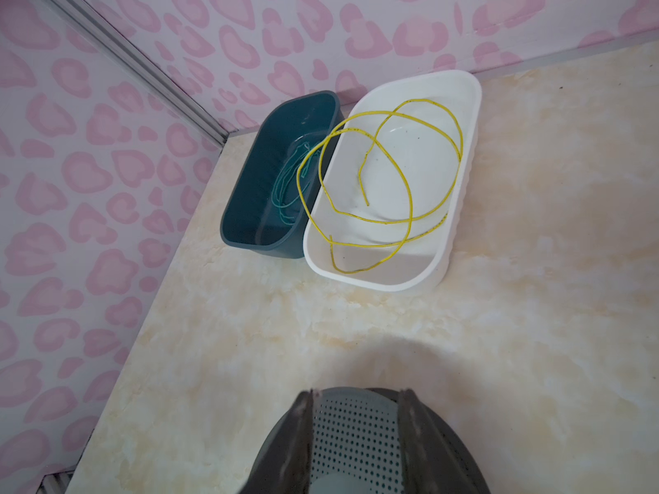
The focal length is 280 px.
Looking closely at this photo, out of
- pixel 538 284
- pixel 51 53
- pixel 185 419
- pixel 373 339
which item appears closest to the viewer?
pixel 538 284

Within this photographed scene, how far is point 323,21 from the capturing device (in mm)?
401

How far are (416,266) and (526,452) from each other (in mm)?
174

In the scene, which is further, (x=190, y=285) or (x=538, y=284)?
(x=190, y=285)

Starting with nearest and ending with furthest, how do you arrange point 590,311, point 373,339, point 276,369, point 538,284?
point 590,311 → point 538,284 → point 373,339 → point 276,369

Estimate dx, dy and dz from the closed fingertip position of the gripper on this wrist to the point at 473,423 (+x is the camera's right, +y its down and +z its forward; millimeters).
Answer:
(116, 90, 130)

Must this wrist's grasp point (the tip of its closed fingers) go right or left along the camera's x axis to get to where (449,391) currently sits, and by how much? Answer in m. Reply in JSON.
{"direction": "right", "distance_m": 0.102}

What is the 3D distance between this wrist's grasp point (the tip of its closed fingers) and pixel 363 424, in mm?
141

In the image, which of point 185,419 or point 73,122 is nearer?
point 185,419

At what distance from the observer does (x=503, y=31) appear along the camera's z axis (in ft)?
1.077

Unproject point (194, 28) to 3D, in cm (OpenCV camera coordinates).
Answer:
(-22.6, -34.7, 49.4)

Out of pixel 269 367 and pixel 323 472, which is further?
pixel 269 367

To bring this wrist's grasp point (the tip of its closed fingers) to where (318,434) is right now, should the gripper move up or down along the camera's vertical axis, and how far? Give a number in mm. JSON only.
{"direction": "down", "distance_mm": 93}

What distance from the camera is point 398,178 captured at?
36.2cm

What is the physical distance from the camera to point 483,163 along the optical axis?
305 mm

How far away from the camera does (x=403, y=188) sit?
0.351 m

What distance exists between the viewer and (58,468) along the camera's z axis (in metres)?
0.571

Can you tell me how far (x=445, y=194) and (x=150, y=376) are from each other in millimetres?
546

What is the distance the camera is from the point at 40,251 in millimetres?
534

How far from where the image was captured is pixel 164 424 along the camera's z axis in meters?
0.436

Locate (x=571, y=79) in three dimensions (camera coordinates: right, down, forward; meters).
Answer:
(0.269, -0.174, 0.285)

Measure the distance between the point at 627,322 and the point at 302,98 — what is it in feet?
1.510

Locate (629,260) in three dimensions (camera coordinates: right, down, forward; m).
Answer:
(0.245, 0.010, 0.204)

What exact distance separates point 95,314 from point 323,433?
592 millimetres

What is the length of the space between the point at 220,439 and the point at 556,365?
0.385m

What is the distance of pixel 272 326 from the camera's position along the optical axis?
0.391 meters

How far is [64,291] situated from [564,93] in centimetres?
83.1
